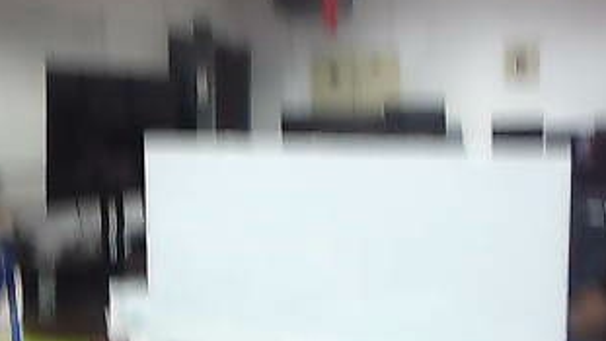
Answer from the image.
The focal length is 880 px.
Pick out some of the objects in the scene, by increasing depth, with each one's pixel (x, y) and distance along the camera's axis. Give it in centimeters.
1. black monitor: [402, 123]; 486.7 cm
2. black monitor: [98, 125]; 494.7 cm

